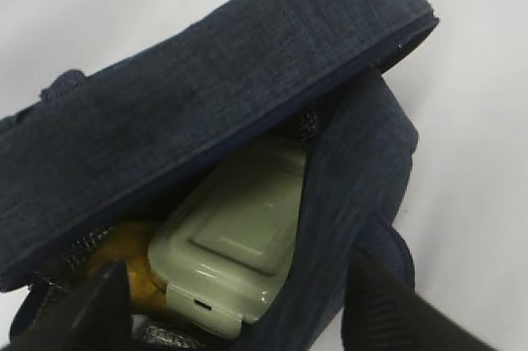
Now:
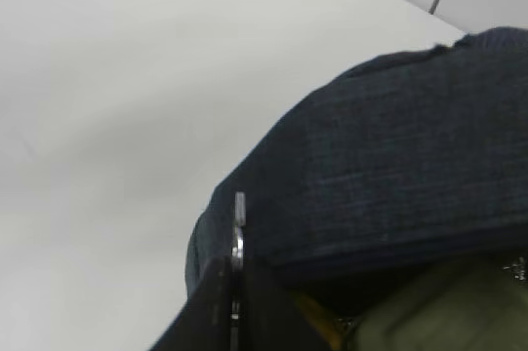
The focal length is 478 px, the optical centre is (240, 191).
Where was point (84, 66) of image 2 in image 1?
out of view
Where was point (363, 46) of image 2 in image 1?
out of view
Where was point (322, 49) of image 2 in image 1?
out of view
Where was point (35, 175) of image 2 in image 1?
out of view
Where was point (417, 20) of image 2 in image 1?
out of view
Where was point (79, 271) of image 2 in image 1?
hidden
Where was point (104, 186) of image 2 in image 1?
hidden
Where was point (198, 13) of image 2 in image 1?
out of view
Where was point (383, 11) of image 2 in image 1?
out of view
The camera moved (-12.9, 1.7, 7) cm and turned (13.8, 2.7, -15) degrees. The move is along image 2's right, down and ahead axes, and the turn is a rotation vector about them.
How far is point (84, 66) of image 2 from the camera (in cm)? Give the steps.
In image 1: out of view, so can't triangulate
Estimated depth ≈ 45.4 cm
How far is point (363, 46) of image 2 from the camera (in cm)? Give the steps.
In image 1: out of view, so can't triangulate
Estimated depth ≈ 50.3 cm
